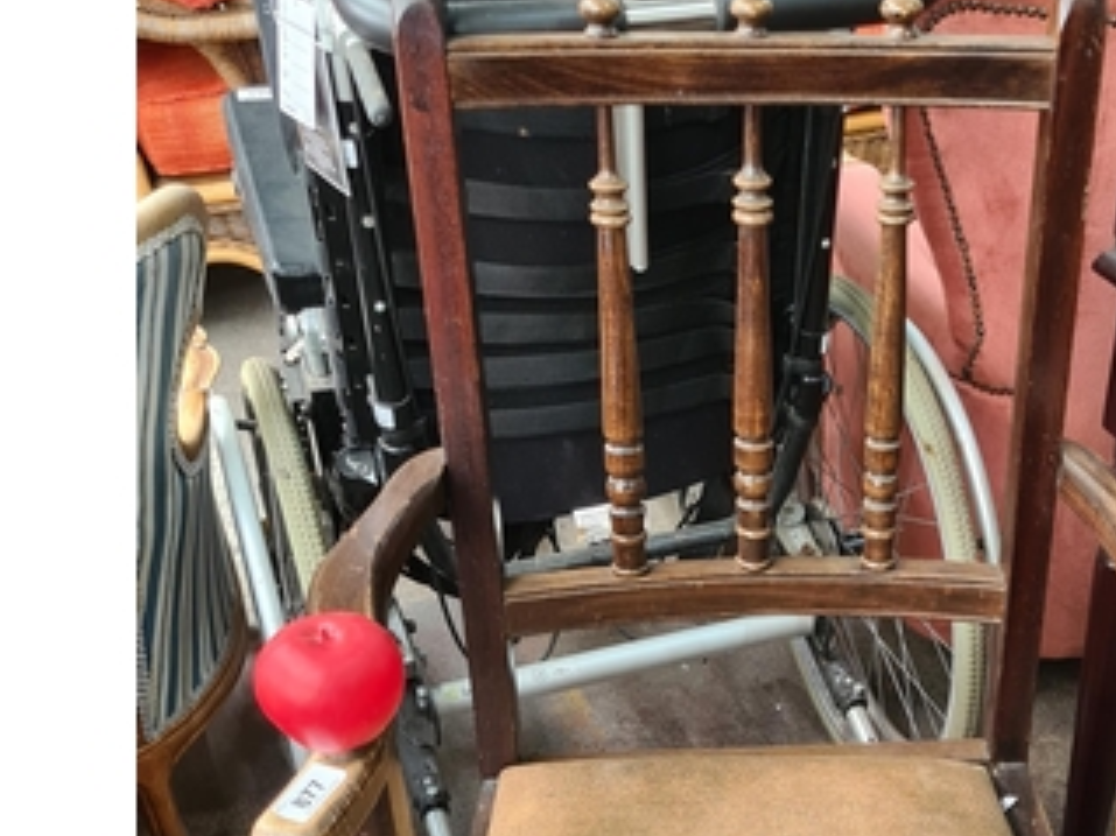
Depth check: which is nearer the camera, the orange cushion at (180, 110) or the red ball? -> red ball
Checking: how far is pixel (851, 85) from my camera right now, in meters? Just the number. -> 1.37
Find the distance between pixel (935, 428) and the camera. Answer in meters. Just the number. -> 1.85
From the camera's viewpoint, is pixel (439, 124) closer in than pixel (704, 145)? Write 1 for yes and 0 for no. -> 1
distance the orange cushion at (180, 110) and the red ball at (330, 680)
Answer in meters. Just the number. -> 1.91
